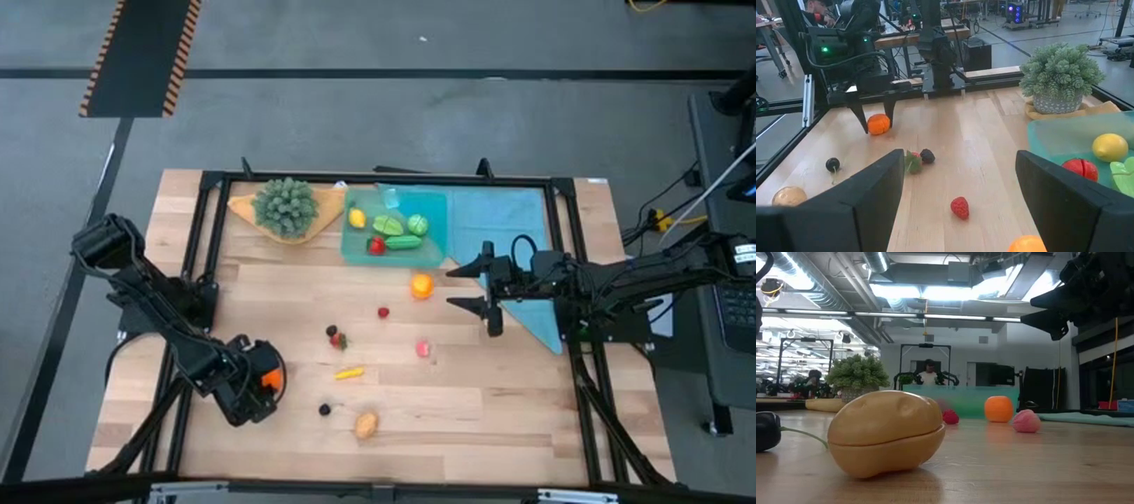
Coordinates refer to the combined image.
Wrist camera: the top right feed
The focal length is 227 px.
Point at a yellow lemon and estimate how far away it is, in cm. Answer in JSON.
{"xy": [1109, 146], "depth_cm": 33.3}
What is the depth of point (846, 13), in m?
0.46
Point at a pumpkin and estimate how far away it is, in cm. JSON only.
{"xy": [878, 124], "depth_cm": 50.2}
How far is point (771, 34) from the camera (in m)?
3.90
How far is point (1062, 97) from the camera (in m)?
0.42
